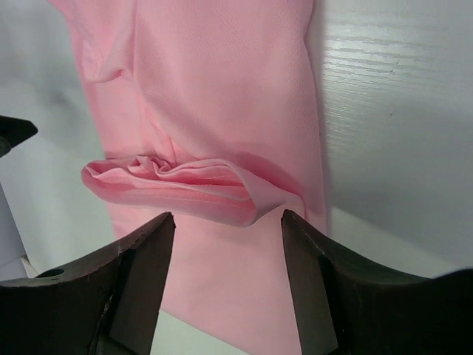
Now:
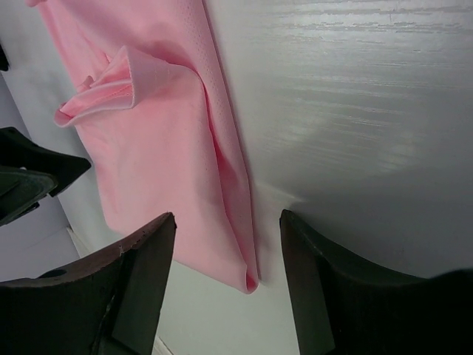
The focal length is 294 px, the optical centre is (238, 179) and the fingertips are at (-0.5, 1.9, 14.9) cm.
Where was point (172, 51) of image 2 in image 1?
[268, 169]
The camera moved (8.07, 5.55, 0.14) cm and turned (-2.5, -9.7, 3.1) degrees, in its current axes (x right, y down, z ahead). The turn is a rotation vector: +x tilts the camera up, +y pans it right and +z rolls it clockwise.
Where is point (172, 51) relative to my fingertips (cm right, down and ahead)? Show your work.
Same point in image 1: (268, 169)
Lens distortion: small
With the camera's turn undone = (268, 169) rotated by (2.5, 9.7, -3.1) degrees = (319, 153)
Parallax in x = 319 - 172 = 147 px
Pixels from centre = 319 - 238 = 81 px
Depth = (focal length · move right - pixels from centre · move ahead) / parallax = (294 · 8.07 - 81 · 0.14) / 147 = (2372.58 - 11.34) / 147 = 2361.24 / 147 = 16.1 cm
Right of the camera = (x - centre x) · depth / focal length = (172 - 238) · 16.1 / 294 = -3.6 cm
Down from the camera = (y - centre y) · depth / focal length = (51 - 179) · 16.1 / 294 = -7.0 cm
From the fingertips = (right, down, depth) - fingertips = (-3.6, -7.0, 16.1) - (-0.5, 1.9, 14.9) = (-3.1, -8.9, 1.2) cm
Between the fingers? no
